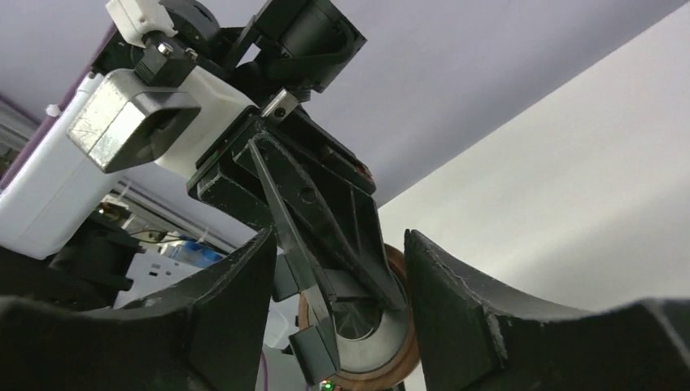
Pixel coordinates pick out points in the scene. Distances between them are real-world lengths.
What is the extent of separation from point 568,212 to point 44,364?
0.497m

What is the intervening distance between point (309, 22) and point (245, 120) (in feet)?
0.302

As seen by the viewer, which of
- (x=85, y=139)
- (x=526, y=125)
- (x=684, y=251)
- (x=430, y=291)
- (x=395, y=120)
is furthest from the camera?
(x=395, y=120)

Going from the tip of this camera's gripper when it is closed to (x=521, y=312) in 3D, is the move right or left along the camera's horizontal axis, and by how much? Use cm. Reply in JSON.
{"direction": "right", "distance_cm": 3.4}

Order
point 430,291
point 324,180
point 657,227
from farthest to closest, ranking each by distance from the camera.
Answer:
point 657,227 → point 324,180 → point 430,291

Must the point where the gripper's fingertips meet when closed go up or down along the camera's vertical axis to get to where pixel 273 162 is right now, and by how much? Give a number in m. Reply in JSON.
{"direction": "up", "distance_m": 0.034}

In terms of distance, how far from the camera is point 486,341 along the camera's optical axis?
0.207ft

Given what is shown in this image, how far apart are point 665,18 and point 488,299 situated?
0.643m

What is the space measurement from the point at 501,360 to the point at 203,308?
57mm

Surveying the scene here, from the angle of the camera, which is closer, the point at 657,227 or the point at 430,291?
the point at 430,291

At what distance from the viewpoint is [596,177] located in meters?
0.429

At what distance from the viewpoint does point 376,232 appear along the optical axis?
22.1 cm

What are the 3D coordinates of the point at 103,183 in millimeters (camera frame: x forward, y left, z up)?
(273, 188, 10)

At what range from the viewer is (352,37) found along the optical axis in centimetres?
23.9

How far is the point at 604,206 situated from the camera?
0.403 m

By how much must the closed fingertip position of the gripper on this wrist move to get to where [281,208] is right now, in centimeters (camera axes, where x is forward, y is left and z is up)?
(1.7, 2.7, 1.1)

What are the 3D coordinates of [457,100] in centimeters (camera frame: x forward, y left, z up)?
(60.8, -19.8, 16.6)

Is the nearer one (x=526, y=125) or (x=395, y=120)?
(x=526, y=125)

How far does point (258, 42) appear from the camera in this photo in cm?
23.6

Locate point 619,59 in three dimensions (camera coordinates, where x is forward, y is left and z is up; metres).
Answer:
(0.497, -0.394, 0.195)

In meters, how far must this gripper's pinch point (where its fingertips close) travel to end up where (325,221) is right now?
0.037

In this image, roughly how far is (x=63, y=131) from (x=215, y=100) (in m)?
0.146

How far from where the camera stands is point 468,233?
511 millimetres

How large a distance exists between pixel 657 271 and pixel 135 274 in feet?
1.702

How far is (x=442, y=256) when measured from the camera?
0.109m

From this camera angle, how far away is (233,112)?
0.184 m

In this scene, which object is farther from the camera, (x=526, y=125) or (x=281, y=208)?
(x=526, y=125)
